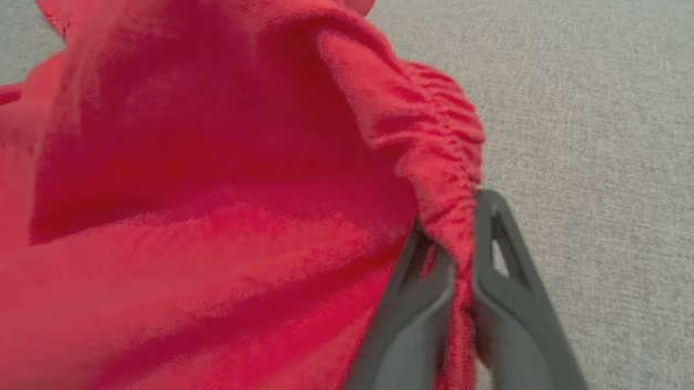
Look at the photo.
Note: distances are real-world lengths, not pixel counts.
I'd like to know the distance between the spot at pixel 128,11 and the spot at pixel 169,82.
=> 0.018 m
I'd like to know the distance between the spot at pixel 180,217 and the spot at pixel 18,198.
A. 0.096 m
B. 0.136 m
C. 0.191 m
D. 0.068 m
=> D
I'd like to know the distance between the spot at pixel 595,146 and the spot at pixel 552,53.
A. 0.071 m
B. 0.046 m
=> A
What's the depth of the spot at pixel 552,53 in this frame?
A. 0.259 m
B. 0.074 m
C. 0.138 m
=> A
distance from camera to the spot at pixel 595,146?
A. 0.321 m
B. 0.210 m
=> B
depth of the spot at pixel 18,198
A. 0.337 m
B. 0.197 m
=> B
